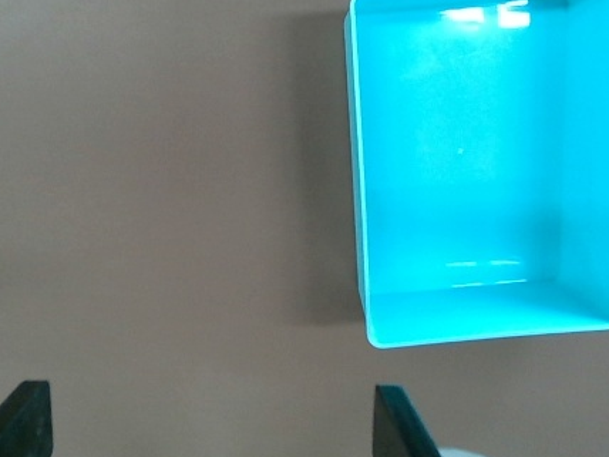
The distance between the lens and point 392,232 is 0.604 m.
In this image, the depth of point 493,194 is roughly 0.601 m.
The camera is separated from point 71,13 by 0.516 m.
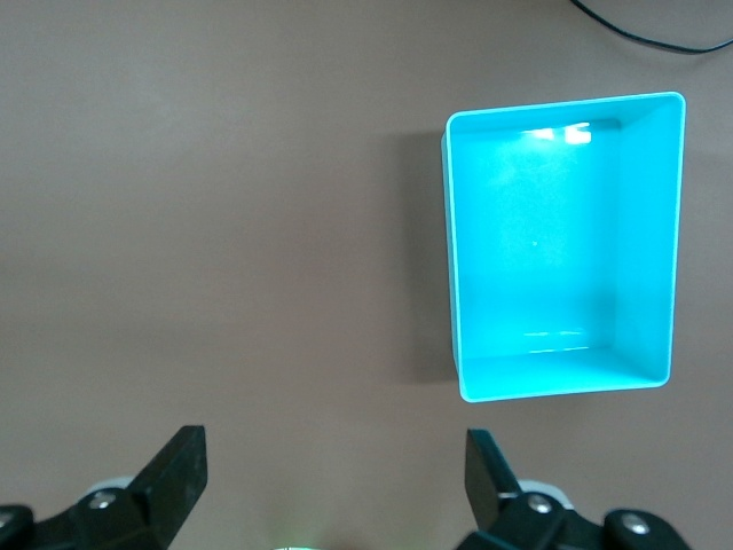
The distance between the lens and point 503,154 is 0.550 m.
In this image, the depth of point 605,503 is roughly 0.652 m.
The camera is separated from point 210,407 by 0.625 m.
